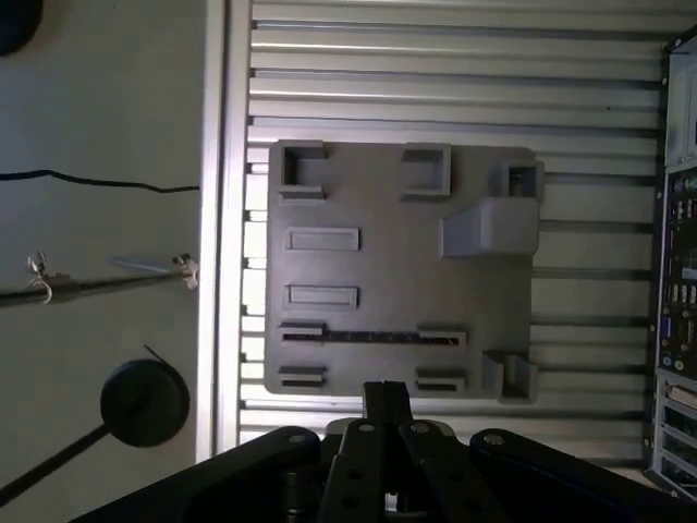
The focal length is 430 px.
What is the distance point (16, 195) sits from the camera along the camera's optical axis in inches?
46.02

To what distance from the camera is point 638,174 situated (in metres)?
0.353

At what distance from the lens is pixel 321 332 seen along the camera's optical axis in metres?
0.333

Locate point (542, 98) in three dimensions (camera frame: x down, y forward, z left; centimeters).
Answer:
(-13.8, 35.3, -16.0)

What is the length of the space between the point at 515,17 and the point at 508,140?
0.330 feet

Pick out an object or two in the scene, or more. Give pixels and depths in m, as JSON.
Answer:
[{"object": "grey tray", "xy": [381, 262], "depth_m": 0.348}, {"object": "round black disc", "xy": [144, 403], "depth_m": 1.141}, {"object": "thin metal pole", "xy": [98, 281], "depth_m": 0.531}]

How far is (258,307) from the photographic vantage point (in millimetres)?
363

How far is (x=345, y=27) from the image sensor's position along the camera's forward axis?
1.162 feet

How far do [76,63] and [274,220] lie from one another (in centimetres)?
117.0

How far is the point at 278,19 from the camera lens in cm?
35.5

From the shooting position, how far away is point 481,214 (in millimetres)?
214

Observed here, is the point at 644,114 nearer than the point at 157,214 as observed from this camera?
Yes

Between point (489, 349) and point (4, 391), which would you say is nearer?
point (489, 349)

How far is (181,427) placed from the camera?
1.170 meters

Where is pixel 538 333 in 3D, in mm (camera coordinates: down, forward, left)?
(56, 356, -157)

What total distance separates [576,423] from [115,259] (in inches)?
45.68

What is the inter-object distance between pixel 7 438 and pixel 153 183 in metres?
0.823
